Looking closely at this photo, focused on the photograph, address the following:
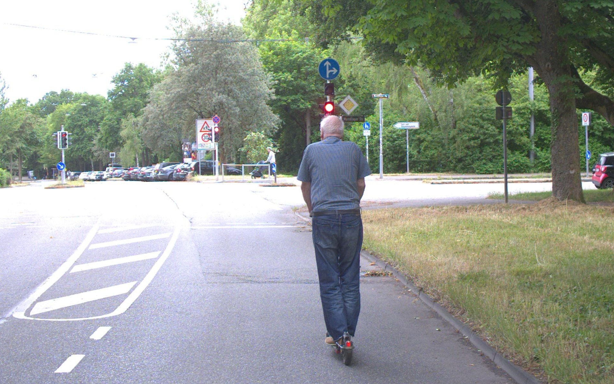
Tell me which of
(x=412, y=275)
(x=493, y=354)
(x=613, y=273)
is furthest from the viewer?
(x=412, y=275)

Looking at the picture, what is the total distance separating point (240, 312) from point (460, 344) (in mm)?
2725

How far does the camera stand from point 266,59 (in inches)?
2822

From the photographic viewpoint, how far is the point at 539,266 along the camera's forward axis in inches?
505

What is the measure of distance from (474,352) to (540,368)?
150 centimetres

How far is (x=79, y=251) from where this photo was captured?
19.1 m

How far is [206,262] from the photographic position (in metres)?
17.2

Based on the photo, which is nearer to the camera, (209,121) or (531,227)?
(531,227)

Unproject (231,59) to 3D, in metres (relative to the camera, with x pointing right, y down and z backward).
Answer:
(-4.78, -8.34, -69.56)

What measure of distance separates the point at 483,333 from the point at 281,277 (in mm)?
5696

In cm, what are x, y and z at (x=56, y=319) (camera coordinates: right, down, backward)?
(-247, 124, -1084)

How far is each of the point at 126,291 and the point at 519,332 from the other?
6039 millimetres

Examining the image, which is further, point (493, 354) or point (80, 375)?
point (493, 354)

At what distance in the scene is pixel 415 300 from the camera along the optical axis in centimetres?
1249

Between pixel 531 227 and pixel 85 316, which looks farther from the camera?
pixel 531 227

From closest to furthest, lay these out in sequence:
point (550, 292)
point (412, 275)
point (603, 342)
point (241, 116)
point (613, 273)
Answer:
point (603, 342)
point (550, 292)
point (613, 273)
point (412, 275)
point (241, 116)

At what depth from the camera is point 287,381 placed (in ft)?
25.6

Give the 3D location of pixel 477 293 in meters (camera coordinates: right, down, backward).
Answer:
(1.63, 0.96, -10.56)

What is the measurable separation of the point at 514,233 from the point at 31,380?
10.3 meters

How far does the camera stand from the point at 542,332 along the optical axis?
8595mm

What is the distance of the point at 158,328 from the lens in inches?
405

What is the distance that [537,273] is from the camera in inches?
473

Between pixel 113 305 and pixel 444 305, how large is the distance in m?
3.53
